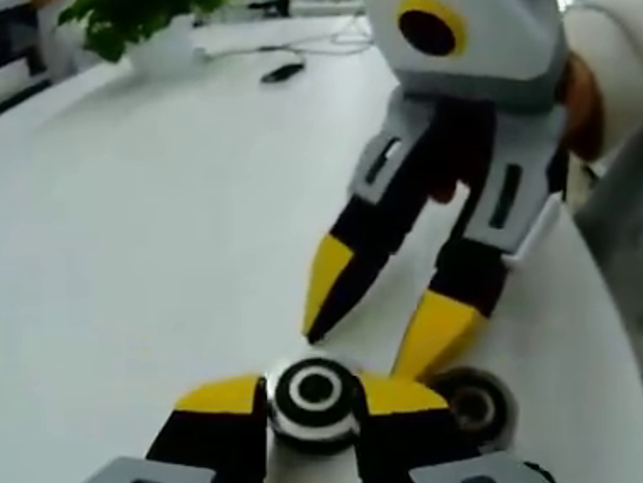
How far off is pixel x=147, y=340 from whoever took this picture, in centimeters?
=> approximately 16.9 cm
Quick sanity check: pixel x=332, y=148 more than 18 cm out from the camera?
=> yes
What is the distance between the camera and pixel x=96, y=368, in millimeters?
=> approximately 152 mm
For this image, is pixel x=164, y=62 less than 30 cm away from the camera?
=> no
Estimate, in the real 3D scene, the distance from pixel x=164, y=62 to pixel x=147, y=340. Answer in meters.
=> approximately 0.640 m
